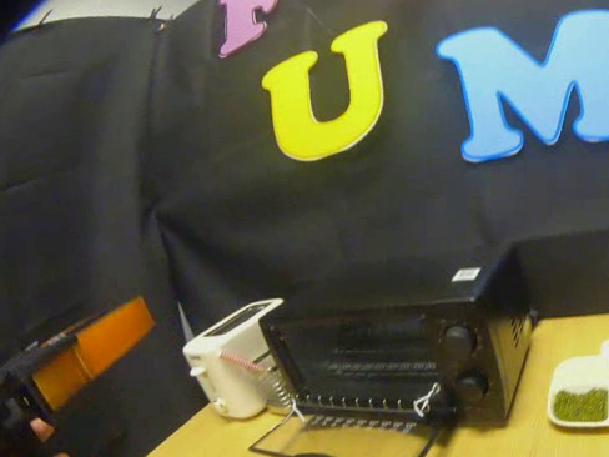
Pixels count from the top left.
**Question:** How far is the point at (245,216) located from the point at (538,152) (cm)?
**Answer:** 67.5 centimetres

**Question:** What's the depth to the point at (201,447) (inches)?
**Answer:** 23.3 inches

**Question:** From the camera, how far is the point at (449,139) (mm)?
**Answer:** 647 millimetres

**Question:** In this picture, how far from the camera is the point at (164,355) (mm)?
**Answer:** 1170 millimetres

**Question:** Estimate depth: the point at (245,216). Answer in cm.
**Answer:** 98.8 centimetres

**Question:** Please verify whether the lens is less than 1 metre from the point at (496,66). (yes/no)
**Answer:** yes

